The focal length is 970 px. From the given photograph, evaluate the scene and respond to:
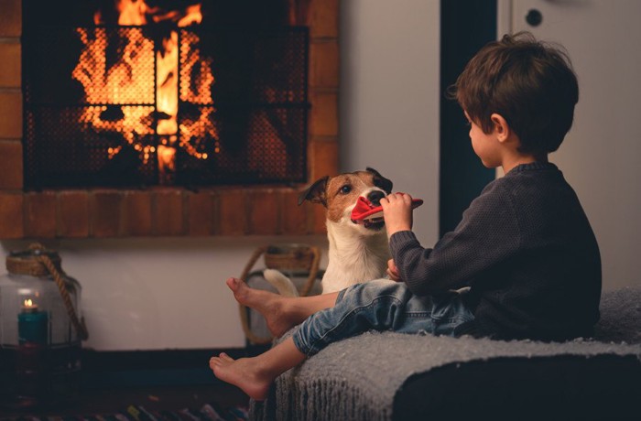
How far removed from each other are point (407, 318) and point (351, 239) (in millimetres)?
573

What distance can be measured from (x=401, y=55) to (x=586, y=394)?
79.4 inches

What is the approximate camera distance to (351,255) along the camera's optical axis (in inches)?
99.5

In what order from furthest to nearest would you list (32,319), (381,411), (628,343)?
(32,319) → (628,343) → (381,411)

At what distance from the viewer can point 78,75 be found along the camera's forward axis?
3.29 m

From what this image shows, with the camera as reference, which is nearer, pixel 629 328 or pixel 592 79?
pixel 629 328

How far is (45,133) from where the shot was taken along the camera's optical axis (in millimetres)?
3283

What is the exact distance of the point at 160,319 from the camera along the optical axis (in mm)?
3348

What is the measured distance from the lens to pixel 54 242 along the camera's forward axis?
328 cm

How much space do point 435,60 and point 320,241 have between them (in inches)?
29.7

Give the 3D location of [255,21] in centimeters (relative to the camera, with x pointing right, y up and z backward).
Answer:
(-23, 66, -341)

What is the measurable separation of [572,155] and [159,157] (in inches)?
57.5

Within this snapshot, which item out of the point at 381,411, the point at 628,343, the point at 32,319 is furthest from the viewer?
the point at 32,319

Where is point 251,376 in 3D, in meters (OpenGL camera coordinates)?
(-0.15, -0.35, -2.04)

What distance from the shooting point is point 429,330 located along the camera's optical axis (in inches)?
77.9

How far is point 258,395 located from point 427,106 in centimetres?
165

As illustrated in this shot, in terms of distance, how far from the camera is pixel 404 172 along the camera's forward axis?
342 centimetres

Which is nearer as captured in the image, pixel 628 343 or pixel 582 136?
pixel 628 343

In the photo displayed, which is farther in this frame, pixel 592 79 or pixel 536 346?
pixel 592 79

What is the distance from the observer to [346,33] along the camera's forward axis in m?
3.38

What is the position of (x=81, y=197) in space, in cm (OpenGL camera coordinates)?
(-79, 4, -323)

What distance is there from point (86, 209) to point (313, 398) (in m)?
1.60

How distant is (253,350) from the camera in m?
3.30
